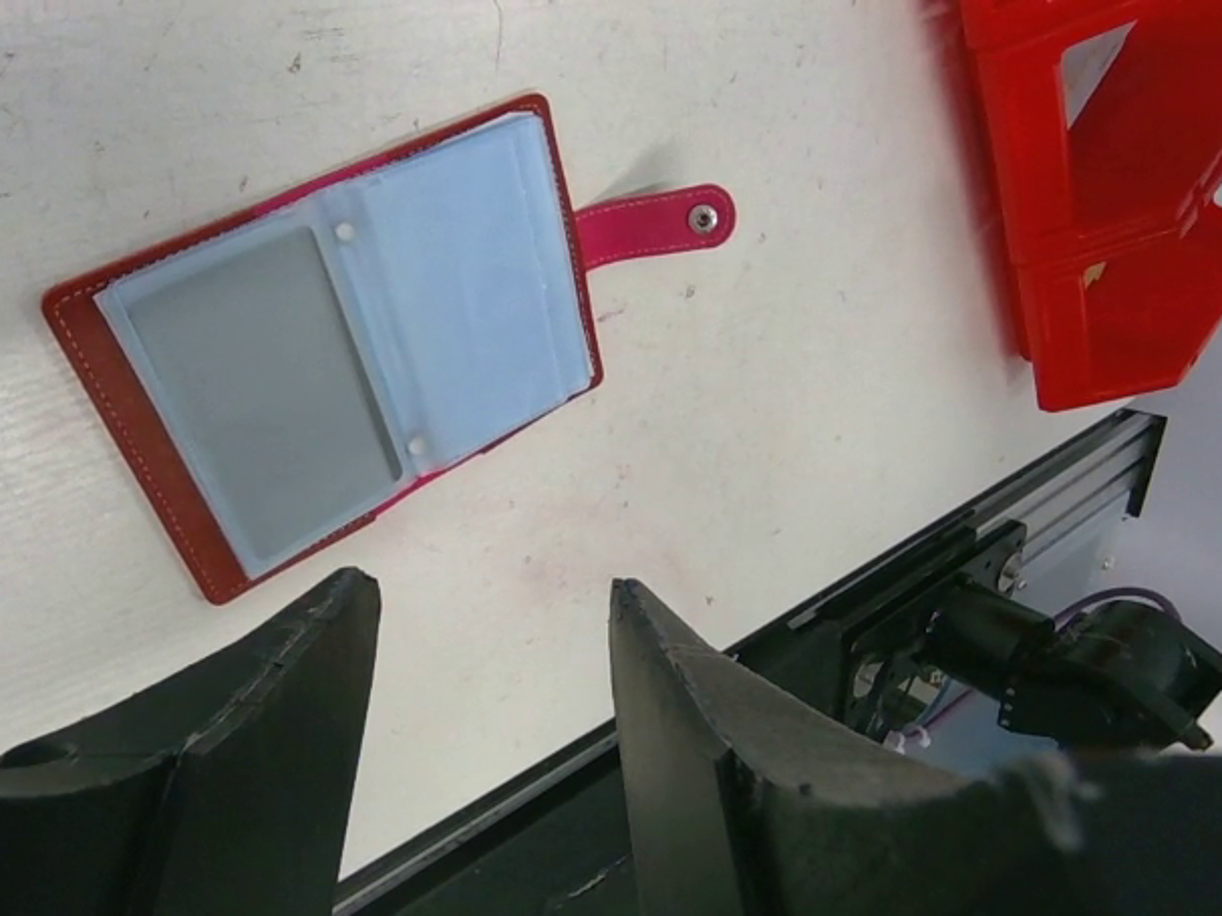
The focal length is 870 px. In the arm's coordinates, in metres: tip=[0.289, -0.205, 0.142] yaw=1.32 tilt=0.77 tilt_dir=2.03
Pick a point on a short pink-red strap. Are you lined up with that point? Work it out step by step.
Short pink-red strap: pixel (669, 222)
Where the gripper would land if lowered vertically: (232, 404)
Error right in the image ≈ 0.149 m
Error up in the image ≈ 0.042 m
Image right, in the arm's axes = (cos(yaw), sin(yaw)) = (cos(1.32), sin(1.32)) = (0.248, 0.969)
Image up, in the arm's axes = (-sin(yaw), cos(yaw)) = (-0.969, 0.248)
Move = error right · image right + error up · image up = 0.149 · (0.248, 0.969) + 0.042 · (-0.969, 0.248) = (-0.004, 0.155) m
Goal = tip + move = (0.289, -0.205) + (-0.004, 0.155) = (0.285, -0.050) m
Length of the move = √((-0.004)² + 0.155²) = 0.155 m
Lined up (within 0.02 m)? 0.155 ≥ 0.02, so no
